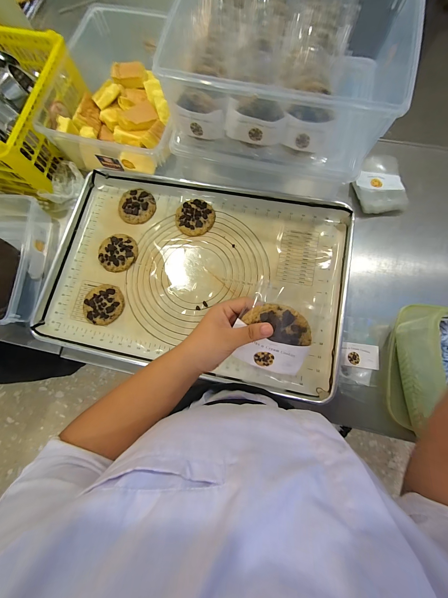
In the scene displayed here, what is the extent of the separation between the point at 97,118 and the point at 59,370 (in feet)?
3.46

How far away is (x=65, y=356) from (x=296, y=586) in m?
0.52

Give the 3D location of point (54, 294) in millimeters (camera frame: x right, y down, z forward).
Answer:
(-357, -10, 489)

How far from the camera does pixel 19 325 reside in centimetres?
52.6

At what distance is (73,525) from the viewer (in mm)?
140

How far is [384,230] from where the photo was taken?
53.0cm

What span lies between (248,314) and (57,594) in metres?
0.23

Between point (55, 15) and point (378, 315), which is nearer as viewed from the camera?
point (378, 315)

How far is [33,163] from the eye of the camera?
50.9 cm

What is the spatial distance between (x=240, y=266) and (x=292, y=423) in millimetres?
327

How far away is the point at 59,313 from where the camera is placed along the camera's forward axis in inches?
19.23

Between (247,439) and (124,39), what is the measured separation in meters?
0.94

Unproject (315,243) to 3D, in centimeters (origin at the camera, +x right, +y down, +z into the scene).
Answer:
(19.4, -11.8, 49.2)

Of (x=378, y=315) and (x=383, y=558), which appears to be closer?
(x=383, y=558)

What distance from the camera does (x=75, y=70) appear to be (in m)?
0.56

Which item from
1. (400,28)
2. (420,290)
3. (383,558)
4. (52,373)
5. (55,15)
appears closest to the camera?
(383,558)

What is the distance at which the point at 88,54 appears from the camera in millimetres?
582

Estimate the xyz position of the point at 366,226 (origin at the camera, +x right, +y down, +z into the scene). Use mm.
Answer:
(323, -163, 528)

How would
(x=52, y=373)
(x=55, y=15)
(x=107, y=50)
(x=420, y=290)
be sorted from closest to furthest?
(x=420, y=290)
(x=107, y=50)
(x=55, y=15)
(x=52, y=373)

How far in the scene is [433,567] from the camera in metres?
0.14

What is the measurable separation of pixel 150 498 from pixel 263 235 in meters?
0.46

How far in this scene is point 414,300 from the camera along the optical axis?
0.49 metres
